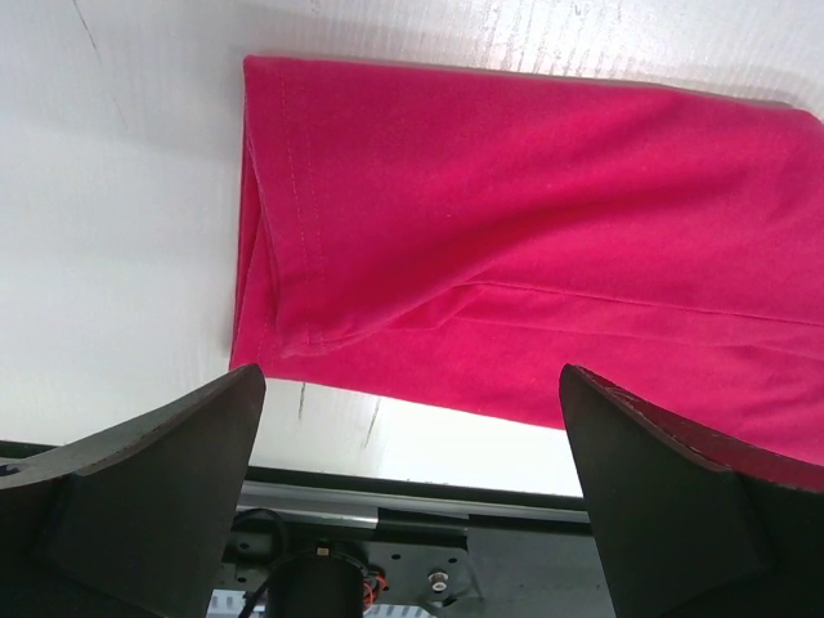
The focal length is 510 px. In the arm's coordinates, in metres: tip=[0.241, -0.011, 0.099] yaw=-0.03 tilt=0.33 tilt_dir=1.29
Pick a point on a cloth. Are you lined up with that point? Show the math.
Cloth: pixel (458, 234)
Where the gripper would land: (397, 262)
Gap right in the image ≈ 0.026 m
Gap up in the image ≈ 0.011 m
Image right, in the arm's axes = (cos(yaw), sin(yaw)) = (cos(-0.03), sin(-0.03)) = (1.000, -0.030)
Image up, in the arm's axes = (-sin(yaw), cos(yaw)) = (0.030, 1.000)
Move = gap right · image right + gap up · image up = 0.026 · (1.000, -0.030) + 0.011 · (0.030, 1.000) = (0.026, 0.010) m
Target = tip + move = (0.241, -0.011) + (0.026, 0.010) = (0.267, -0.001) m
Length of the move = √(0.026² + 0.010²) = 0.028 m
Lined up (within 0.02 m)? 0.028 ≥ 0.02, so no
